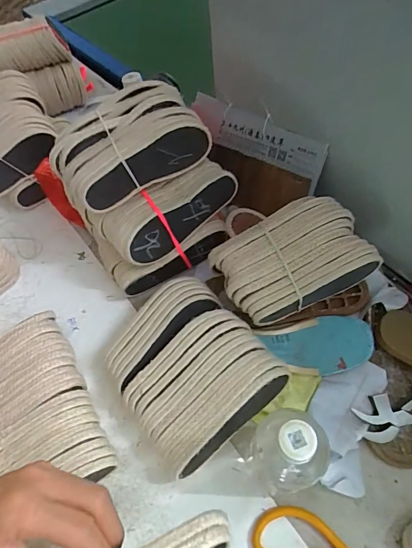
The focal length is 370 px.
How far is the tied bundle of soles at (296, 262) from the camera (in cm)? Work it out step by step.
Edge pixels: (225, 292), (354, 217)
Actual size ≈ 18.7 cm
Size in pixels = sqrt((354 - 225)^2 + (292 - 217)^2) = 149 px
Depth = focal length * actual size / size in pixels = 370 * 18.7 / 149 = 46.4 cm
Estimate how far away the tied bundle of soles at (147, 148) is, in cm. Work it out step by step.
Edge pixels: (60, 179), (193, 111)
Actual size ≈ 19.1 cm
Size in pixels = sqrt((193 - 60)^2 + (179 - 111)^2) = 149 px
Depth = focal length * actual size / size in pixels = 370 * 19.1 / 149 = 47.4 cm
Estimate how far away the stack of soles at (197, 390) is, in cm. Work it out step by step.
Edge pixels: (133, 316), (239, 429)
Actual size ≈ 19.3 cm
Size in pixels = sqrt((239 - 133)^2 + (429 - 316)^2) = 155 px
Depth = focal length * actual size / size in pixels = 370 * 19.3 / 155 = 46.1 cm
